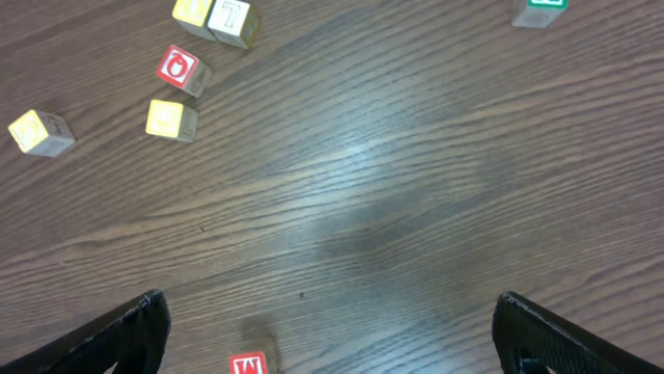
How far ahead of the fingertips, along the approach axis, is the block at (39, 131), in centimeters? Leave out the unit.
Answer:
21.9
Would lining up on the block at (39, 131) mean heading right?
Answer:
No.
